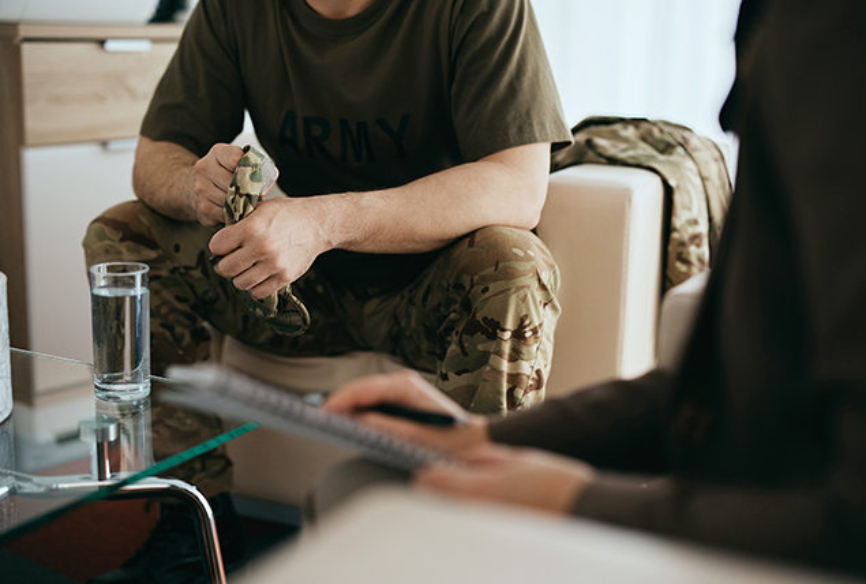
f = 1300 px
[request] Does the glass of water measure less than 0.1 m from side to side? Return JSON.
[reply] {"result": true}
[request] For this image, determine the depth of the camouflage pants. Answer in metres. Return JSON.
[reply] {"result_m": 1.76}
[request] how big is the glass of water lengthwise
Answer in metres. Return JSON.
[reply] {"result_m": 0.15}
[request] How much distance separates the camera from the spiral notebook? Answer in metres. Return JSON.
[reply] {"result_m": 0.85}
